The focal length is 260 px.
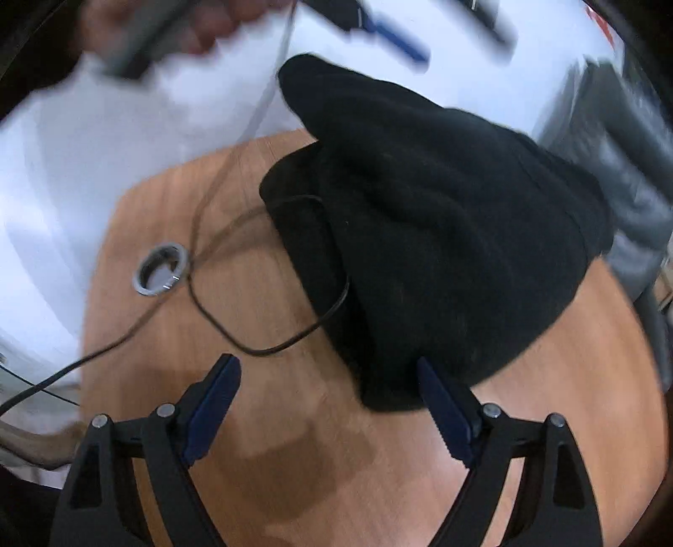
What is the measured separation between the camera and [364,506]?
11.7 centimetres

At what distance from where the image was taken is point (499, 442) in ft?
0.178

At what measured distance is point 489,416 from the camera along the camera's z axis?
0.066 meters
